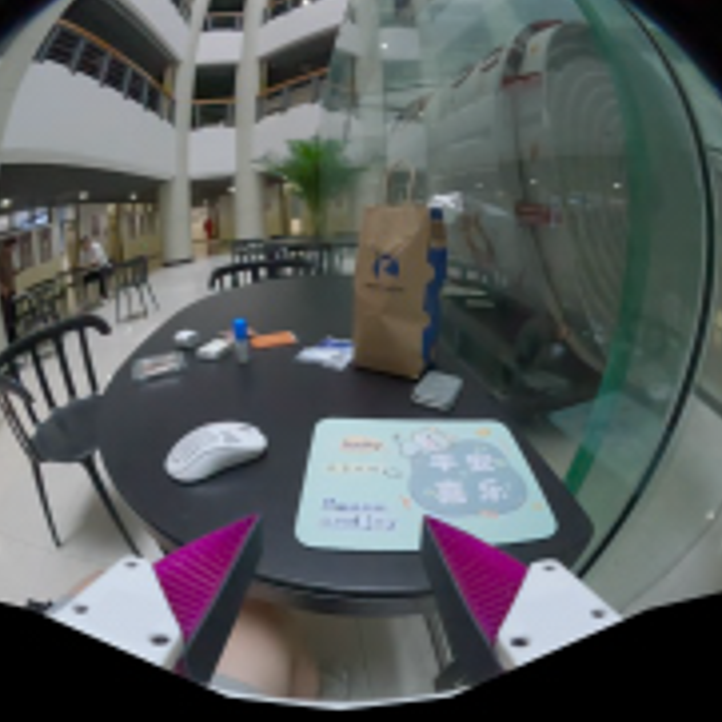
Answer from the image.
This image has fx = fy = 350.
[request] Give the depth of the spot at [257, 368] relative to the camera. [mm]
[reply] About 625 millimeters.
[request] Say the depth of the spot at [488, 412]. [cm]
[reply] About 50.0 centimeters.
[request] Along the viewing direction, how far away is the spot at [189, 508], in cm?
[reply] About 30.3 centimeters.
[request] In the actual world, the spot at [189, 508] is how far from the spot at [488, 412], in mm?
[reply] About 424 millimeters.
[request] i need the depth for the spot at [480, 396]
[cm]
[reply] About 54.4 centimeters.
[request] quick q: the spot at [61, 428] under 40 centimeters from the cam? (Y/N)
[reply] N.
